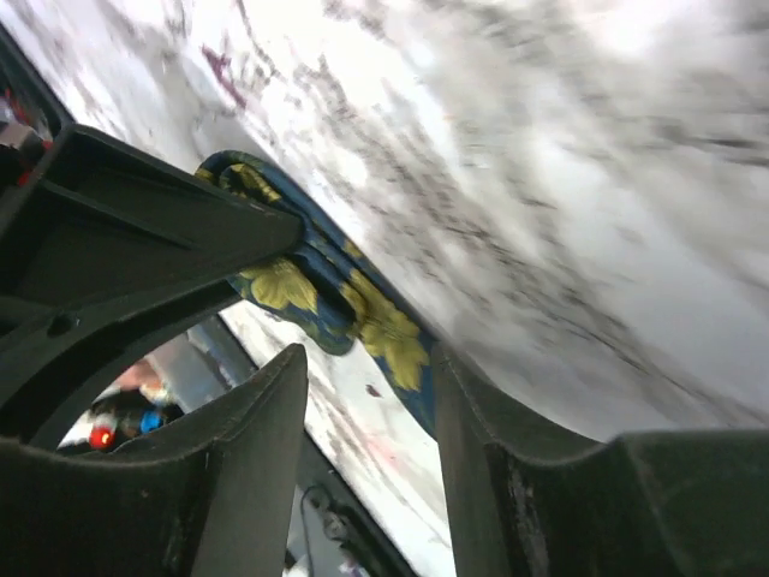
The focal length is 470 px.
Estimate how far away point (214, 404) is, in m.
0.096
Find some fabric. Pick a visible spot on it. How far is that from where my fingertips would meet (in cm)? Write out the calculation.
Where the fingertips would meet: pixel (368, 353), depth ~ 14.9 cm
Fabric: pixel (325, 287), depth ~ 16.6 cm
Forward = object depth - fingertip depth = 16.6 - 14.9 = 1.7 cm
Right of the fingertips ~ -1.6 cm
Down from the fingertips ~ -2.1 cm
Distance = sqrt(forward**2 + right**2 + down**2) = sqrt(1.7**2 + (-1.6)**2 + (-2.1)**2) = 3.1 cm
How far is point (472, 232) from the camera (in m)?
0.125
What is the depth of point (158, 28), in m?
0.190
